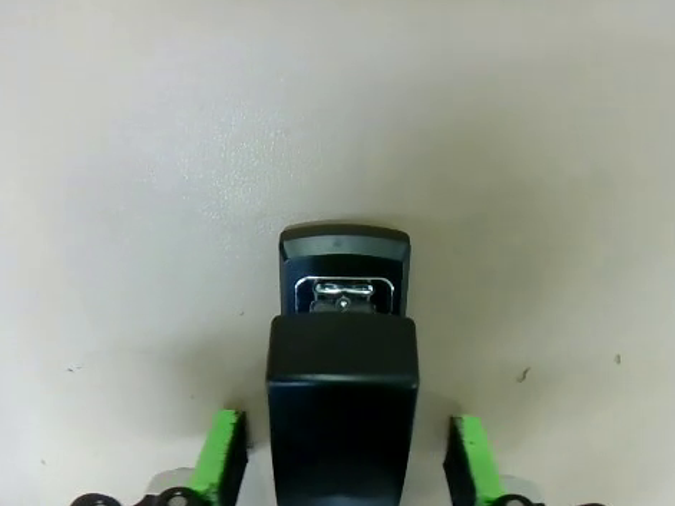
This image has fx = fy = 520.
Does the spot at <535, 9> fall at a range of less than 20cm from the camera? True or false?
true
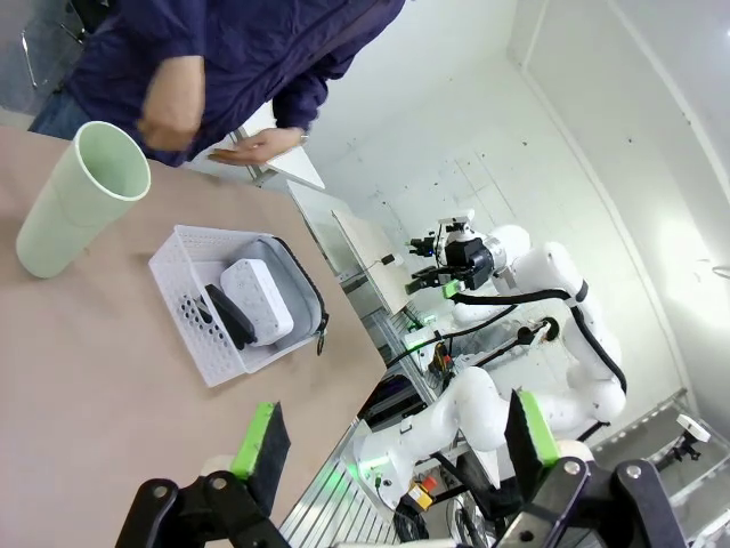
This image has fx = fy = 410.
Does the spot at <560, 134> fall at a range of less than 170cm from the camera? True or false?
false
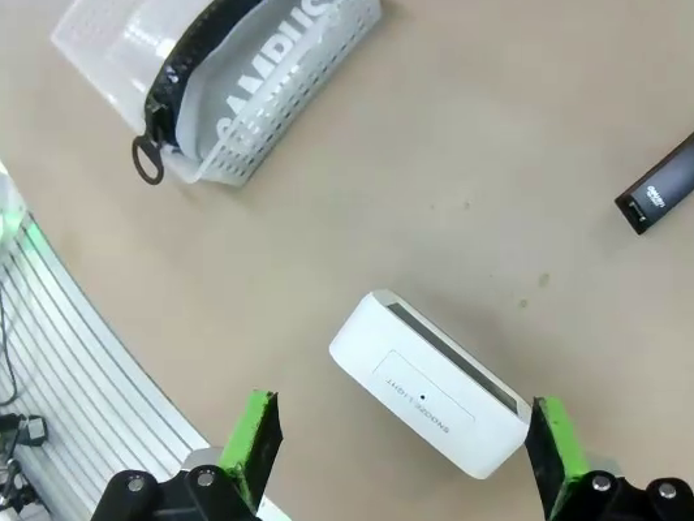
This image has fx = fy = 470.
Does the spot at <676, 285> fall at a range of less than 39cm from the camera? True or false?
true
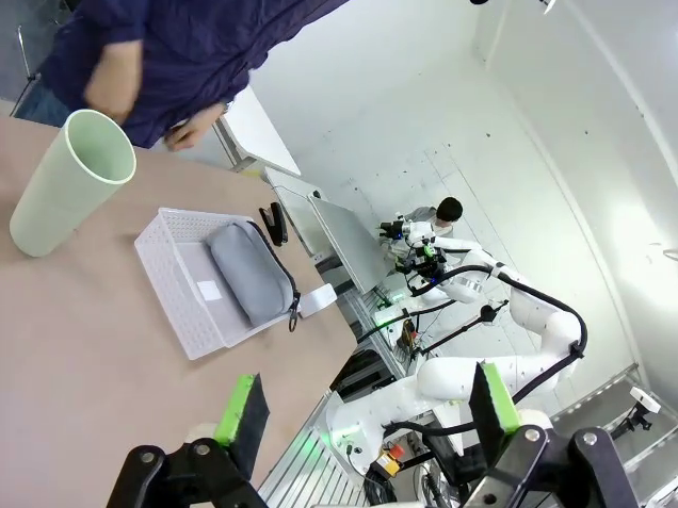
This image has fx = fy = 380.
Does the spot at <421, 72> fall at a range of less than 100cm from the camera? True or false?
false
